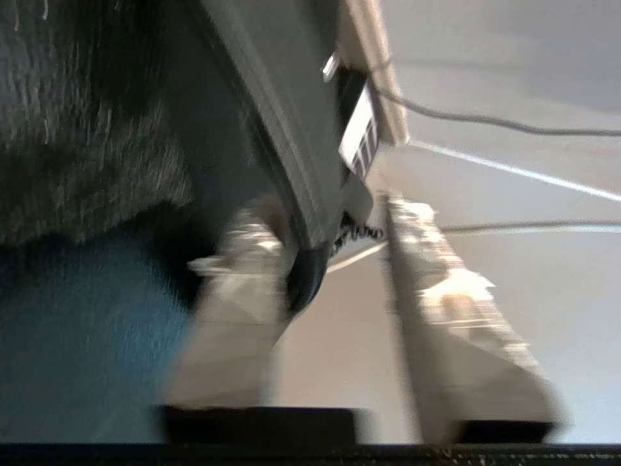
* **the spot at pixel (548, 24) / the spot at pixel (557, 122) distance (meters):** 0.147
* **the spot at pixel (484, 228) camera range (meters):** 0.579
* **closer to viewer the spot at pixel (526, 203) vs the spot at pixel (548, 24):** spot at pixel (548, 24)
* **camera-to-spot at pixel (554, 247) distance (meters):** 0.548
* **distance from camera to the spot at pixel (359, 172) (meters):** 0.589
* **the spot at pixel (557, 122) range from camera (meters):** 0.415
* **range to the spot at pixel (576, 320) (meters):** 0.526
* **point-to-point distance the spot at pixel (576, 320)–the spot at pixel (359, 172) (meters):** 0.333
